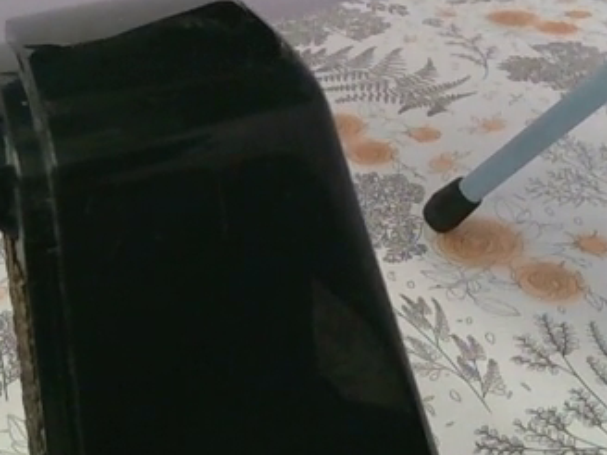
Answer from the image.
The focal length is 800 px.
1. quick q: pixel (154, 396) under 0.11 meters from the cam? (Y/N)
Y.
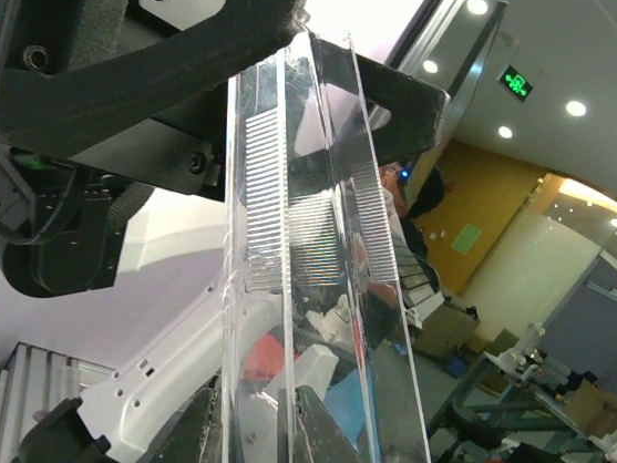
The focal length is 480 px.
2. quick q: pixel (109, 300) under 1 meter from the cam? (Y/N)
Y.
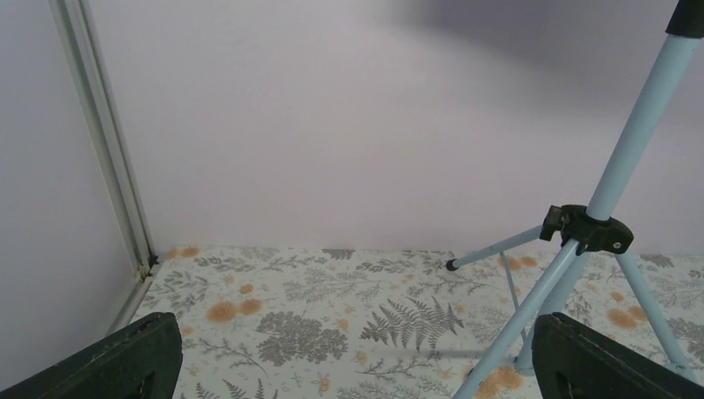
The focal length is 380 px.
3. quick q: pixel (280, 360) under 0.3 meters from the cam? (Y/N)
N.
